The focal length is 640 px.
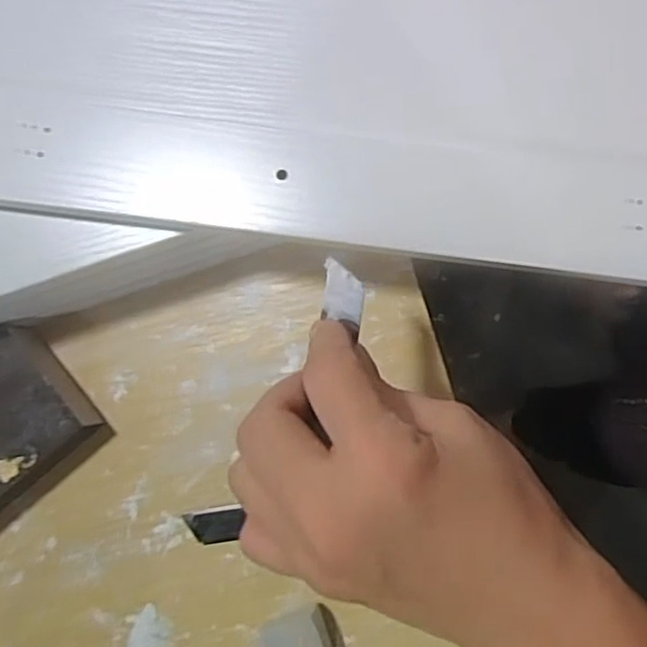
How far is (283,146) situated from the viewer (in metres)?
0.289

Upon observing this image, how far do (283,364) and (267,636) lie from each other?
5.19 inches

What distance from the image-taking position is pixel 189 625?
0.362 m

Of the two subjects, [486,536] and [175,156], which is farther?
[175,156]

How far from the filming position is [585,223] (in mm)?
268

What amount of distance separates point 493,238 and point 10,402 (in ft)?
0.838

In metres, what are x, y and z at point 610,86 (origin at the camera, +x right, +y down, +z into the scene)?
(0.137, -0.114, 0.278)

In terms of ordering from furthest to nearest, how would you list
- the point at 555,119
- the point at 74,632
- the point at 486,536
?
1. the point at 74,632
2. the point at 555,119
3. the point at 486,536

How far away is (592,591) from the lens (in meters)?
0.202

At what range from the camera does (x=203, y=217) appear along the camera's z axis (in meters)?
0.294

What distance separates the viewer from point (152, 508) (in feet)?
1.207

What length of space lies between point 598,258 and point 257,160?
16.0 centimetres

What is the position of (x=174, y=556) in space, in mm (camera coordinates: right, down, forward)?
(-74, 118, 365)

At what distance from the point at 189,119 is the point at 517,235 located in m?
0.159

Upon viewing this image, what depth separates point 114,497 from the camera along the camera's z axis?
37.1 cm

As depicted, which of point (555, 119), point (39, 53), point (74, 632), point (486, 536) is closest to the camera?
point (486, 536)

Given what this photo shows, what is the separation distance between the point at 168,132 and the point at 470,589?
0.226m

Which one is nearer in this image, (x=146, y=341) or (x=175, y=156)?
(x=175, y=156)

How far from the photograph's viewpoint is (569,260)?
0.880ft

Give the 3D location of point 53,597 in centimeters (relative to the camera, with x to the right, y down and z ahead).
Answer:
(-13.3, 13.6, 37.2)

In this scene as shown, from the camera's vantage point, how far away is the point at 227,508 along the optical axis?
14.21 inches

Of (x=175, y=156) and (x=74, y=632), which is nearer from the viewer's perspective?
(x=175, y=156)

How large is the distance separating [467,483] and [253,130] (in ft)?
0.597
